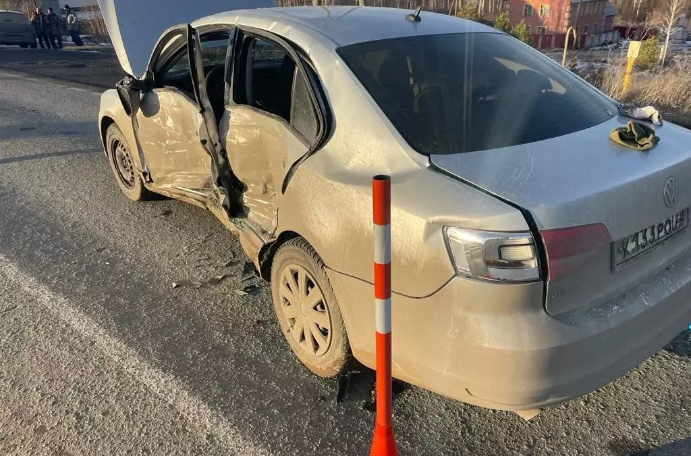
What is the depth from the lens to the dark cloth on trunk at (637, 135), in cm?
236.5
